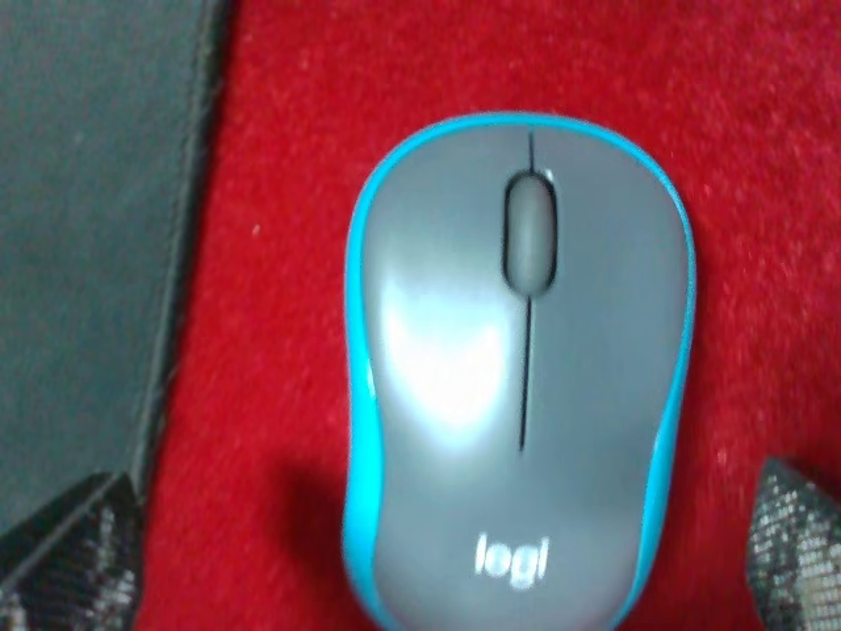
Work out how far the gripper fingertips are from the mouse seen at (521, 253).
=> 41 millimeters
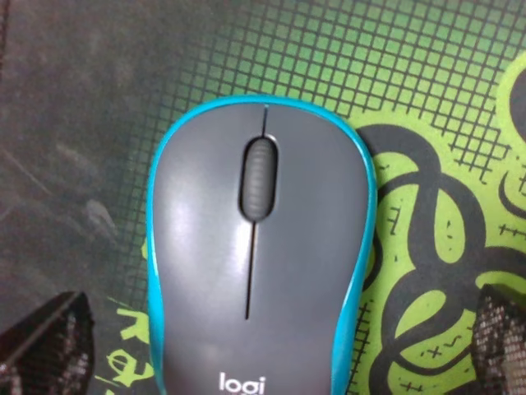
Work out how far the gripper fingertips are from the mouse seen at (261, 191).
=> 32 millimeters
